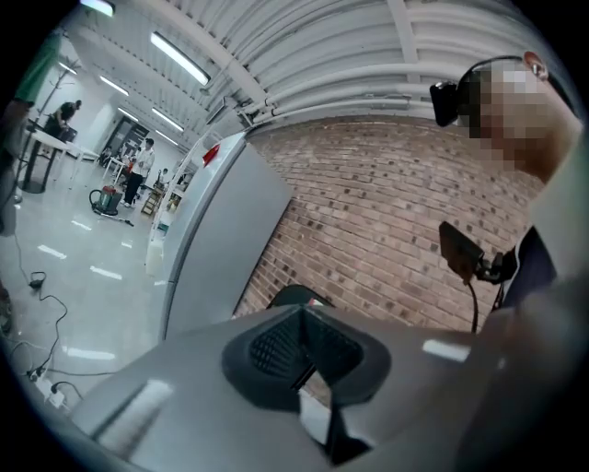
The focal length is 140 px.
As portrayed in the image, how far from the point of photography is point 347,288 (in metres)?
0.700

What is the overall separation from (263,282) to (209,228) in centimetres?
55.6

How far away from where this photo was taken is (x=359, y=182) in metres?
0.844

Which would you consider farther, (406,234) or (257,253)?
(257,253)

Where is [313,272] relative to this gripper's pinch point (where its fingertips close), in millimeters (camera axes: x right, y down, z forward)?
(86, 172, 717)

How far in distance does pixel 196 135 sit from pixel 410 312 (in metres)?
5.663

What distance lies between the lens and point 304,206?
3.321 feet

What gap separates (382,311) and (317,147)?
1.329 m

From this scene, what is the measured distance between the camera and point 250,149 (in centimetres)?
65.5

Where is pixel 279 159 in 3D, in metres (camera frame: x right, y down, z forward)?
(-0.198, -0.806, 1.375)

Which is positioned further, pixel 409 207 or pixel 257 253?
pixel 257 253

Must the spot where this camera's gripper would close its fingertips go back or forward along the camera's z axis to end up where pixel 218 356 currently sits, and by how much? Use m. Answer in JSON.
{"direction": "back", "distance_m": 0.066}

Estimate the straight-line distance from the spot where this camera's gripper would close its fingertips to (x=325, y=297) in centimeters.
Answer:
71.5

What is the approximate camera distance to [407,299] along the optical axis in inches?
21.02

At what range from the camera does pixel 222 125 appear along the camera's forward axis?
2127 millimetres

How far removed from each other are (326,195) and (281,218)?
1.279ft

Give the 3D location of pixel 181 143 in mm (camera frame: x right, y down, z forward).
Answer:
(-4321, -3429, 3715)

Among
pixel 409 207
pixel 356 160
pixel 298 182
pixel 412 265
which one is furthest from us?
pixel 298 182

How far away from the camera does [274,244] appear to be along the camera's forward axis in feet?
3.426

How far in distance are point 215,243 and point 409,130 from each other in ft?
5.116

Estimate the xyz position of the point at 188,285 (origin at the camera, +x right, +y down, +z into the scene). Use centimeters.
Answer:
(-61.5, 28.1, 63.9)

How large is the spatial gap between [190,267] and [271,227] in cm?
57.7

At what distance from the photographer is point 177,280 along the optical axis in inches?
23.04

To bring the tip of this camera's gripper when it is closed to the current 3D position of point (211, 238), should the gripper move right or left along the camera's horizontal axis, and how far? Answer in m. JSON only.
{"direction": "left", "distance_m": 0.471}

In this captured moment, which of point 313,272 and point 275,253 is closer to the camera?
point 313,272

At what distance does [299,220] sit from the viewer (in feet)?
3.266

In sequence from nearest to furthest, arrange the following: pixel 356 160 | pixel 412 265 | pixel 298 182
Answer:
pixel 412 265 < pixel 356 160 < pixel 298 182
